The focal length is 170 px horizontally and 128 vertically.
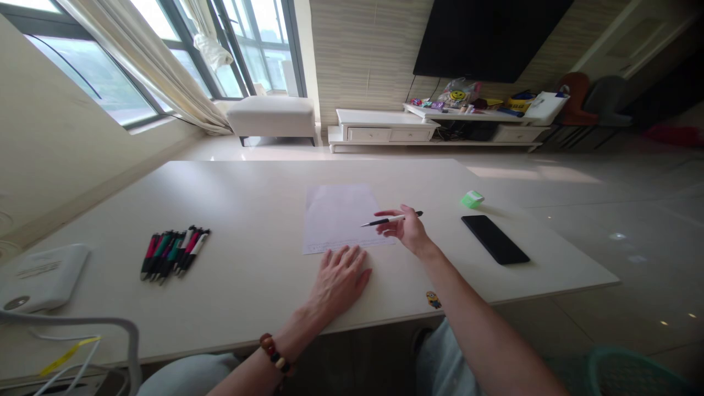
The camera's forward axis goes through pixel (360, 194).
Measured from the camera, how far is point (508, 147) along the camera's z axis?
1.96 meters

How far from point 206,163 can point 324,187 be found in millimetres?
1992

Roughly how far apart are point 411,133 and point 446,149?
1.692 ft

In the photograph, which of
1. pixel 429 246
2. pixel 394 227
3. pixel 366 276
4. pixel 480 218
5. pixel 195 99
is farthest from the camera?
pixel 195 99

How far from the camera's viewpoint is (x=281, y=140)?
5.752 ft

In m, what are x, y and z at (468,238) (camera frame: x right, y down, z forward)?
(0.264, 0.143, 0.428)

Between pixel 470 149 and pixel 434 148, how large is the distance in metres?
0.41

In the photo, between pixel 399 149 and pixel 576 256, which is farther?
pixel 399 149

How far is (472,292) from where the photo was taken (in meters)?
0.26

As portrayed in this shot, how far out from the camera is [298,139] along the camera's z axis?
68.77 inches

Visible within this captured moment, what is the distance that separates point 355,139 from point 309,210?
4.141ft

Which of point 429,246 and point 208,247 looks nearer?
point 429,246

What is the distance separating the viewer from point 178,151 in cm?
153.7

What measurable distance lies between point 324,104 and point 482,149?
5.863 ft

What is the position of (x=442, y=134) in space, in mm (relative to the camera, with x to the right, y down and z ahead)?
(840, -819, 1788)

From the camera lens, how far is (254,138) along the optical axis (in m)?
1.76

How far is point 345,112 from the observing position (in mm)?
1664

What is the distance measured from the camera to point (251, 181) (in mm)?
1833

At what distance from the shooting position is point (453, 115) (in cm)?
160.6

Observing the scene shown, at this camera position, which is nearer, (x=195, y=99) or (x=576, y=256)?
(x=576, y=256)

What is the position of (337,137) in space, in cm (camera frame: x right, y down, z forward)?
(-21.4, -68.5, 158.1)

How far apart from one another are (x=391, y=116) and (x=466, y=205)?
5.102 feet

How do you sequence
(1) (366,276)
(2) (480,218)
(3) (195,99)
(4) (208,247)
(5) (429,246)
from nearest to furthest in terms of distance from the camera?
1. (5) (429,246)
2. (1) (366,276)
3. (2) (480,218)
4. (4) (208,247)
5. (3) (195,99)
